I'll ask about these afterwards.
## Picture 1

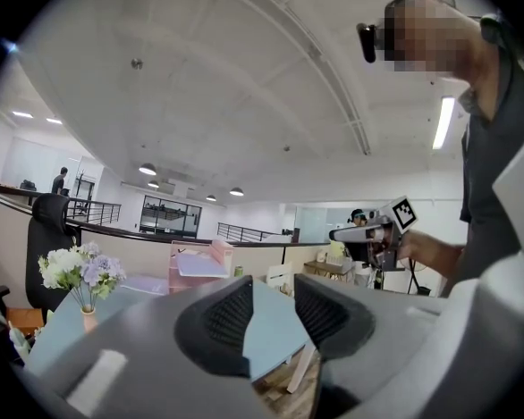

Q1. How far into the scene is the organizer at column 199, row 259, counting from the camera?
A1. 0.59 m

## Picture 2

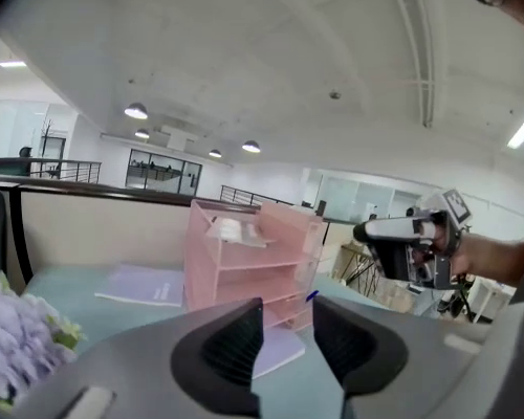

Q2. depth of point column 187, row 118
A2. 5.20 m

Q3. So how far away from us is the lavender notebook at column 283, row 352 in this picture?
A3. 0.29 m

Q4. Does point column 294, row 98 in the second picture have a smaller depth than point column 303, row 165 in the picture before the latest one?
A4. yes

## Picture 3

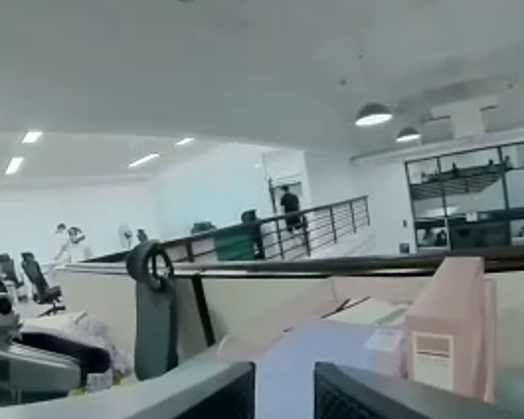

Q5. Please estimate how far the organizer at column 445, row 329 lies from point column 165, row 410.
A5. 0.28 m

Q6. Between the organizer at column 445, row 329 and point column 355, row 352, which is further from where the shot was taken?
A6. point column 355, row 352

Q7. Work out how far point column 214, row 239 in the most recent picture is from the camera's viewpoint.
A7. 3.59 m

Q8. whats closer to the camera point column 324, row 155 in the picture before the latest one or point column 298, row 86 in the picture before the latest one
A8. point column 298, row 86 in the picture before the latest one

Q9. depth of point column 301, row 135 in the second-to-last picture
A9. 4.42 m

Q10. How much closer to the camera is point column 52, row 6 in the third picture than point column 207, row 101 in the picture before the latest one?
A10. 2.13 m

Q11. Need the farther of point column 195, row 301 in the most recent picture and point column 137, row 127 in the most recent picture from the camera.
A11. point column 137, row 127 in the most recent picture

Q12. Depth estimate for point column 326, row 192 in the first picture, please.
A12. 3.68 m

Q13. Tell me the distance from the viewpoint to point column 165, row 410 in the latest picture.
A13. 0.06 m

